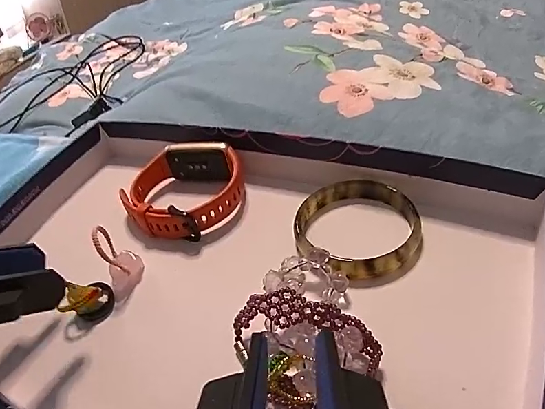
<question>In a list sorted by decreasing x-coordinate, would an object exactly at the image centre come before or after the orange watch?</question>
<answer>before</answer>
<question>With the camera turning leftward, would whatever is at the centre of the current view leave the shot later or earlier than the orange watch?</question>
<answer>earlier</answer>
